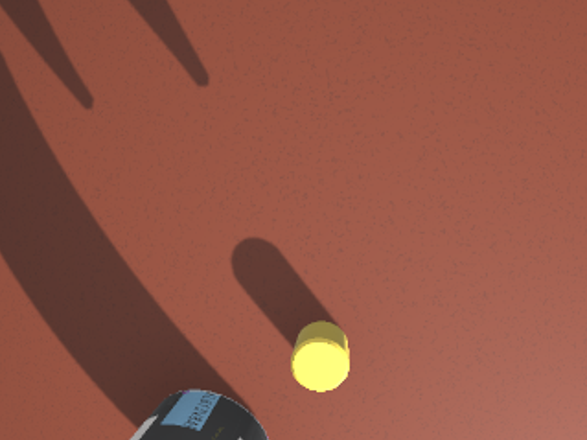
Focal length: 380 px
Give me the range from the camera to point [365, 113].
15.7 centimetres
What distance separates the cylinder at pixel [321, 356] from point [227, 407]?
5.6 centimetres
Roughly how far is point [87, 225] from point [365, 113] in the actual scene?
14.4 centimetres
